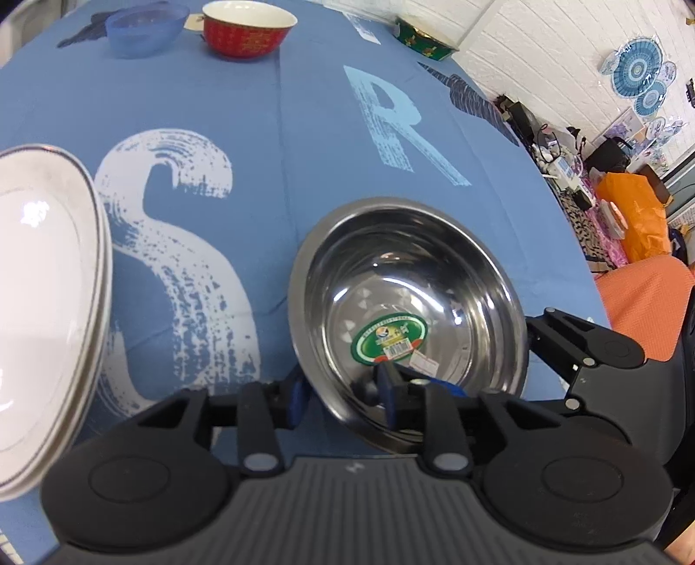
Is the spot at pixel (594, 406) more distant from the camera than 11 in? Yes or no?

no

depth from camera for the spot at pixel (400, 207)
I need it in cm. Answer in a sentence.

In this image, the depth of the spot at pixel (400, 207) is roughly 17.8 cm.

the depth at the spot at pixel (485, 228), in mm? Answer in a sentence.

From the lens, the spot at pixel (485, 228) is about 308 mm away.

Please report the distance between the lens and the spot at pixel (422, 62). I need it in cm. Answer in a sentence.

The spot at pixel (422, 62) appears at a camera distance of 51.2 cm.

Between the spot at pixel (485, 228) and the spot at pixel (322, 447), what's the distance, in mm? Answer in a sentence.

As the crow flies, the spot at pixel (485, 228) to the spot at pixel (322, 447) is 257 mm.

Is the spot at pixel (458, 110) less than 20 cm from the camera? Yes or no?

no

